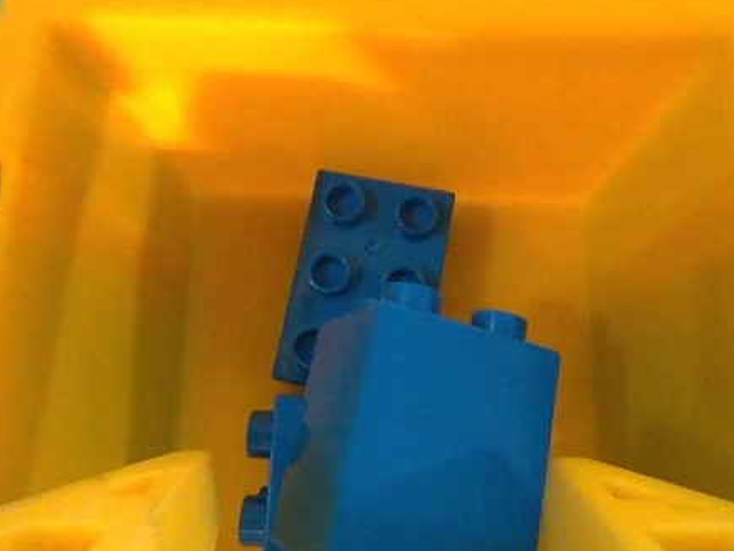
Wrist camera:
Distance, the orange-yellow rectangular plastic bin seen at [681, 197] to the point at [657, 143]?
1.2 cm.
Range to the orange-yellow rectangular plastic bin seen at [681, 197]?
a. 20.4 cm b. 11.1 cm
b
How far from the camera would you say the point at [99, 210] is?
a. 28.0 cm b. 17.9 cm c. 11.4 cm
c
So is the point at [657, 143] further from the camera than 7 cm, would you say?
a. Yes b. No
a
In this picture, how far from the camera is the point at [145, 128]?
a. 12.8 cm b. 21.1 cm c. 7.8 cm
a
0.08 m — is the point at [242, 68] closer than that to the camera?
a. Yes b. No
b
